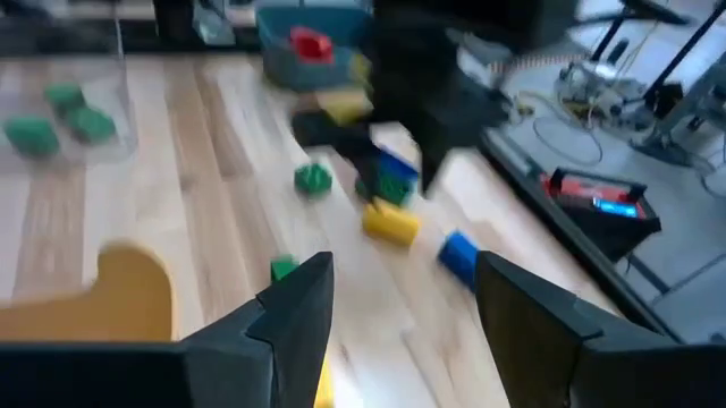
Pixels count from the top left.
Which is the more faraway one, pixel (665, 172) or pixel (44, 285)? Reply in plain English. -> In terms of distance to the camera, between pixel (665, 172) and pixel (44, 285) the larger belongs to pixel (665, 172).
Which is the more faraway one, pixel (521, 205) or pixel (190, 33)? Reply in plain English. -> In terms of distance to the camera, between pixel (521, 205) and pixel (190, 33) the larger belongs to pixel (190, 33).
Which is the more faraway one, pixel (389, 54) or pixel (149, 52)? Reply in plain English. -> In terms of distance to the camera, between pixel (389, 54) and pixel (149, 52) the larger belongs to pixel (149, 52).
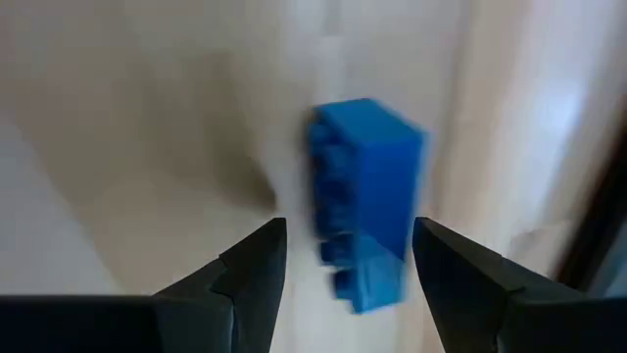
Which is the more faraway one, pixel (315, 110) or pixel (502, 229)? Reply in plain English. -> In terms of distance to the camera, between pixel (315, 110) and pixel (502, 229) the larger belongs to pixel (502, 229).
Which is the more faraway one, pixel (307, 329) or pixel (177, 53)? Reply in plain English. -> In terms of distance to the camera, between pixel (307, 329) and pixel (177, 53) the larger belongs to pixel (307, 329).
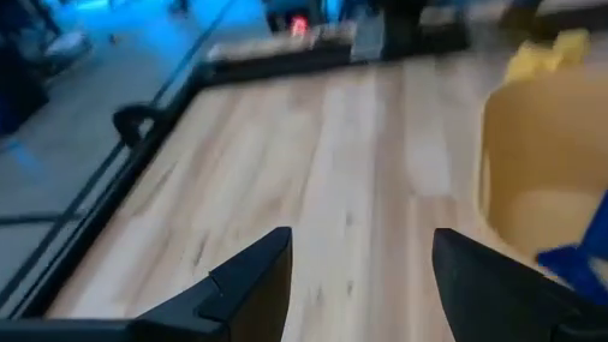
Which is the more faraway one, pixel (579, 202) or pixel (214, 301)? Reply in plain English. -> In terms of distance to the camera, between pixel (579, 202) and pixel (214, 301) the larger belongs to pixel (579, 202).
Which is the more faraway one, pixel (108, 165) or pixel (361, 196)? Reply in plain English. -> In terms of distance to the camera, between pixel (108, 165) and pixel (361, 196) the larger belongs to pixel (108, 165).
